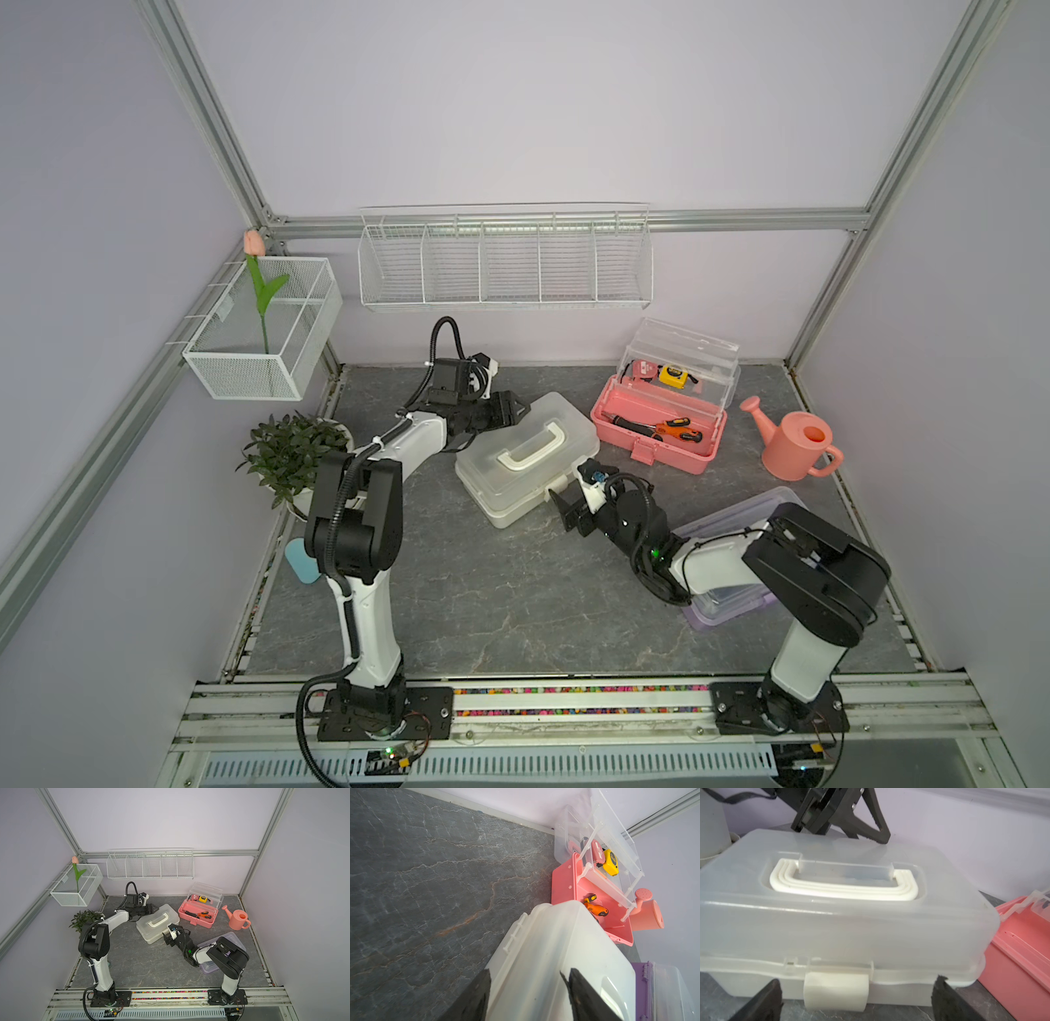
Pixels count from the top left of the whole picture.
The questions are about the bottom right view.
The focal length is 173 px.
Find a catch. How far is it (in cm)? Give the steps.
Position in the image: (835, 992)
Endpoints: (803, 989), (869, 993)
Apparent span = √((869 − 803)² + (993 − 989)²) = 66 px
True span ≈ 5.4 cm
Distance from the camera = focal length × true span ÷ apparent span = 173 × 5.4 ÷ 66 = 14.2 cm
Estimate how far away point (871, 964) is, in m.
0.147
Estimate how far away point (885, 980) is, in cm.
15.0
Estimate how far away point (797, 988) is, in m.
0.166
